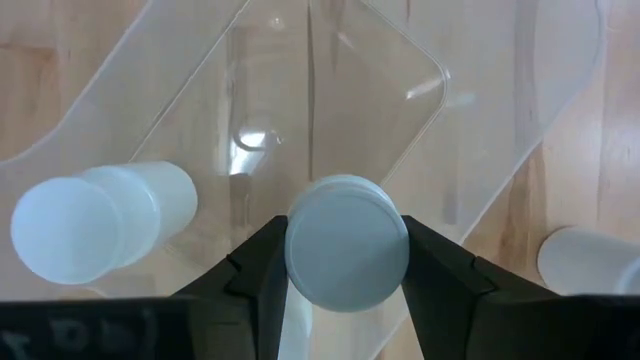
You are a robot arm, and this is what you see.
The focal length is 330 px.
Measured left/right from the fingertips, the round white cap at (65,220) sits 4 inches left.
